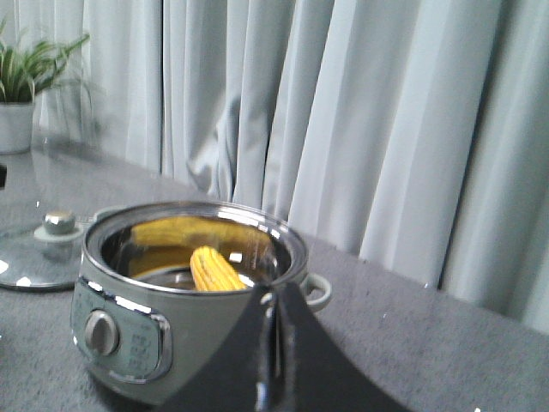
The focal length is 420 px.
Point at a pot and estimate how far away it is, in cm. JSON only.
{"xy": [147, 330], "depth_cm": 35.7}
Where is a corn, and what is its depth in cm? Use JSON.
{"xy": [214, 274], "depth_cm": 45.7}
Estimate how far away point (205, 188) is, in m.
1.056
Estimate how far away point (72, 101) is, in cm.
134.7
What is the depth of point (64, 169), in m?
1.075
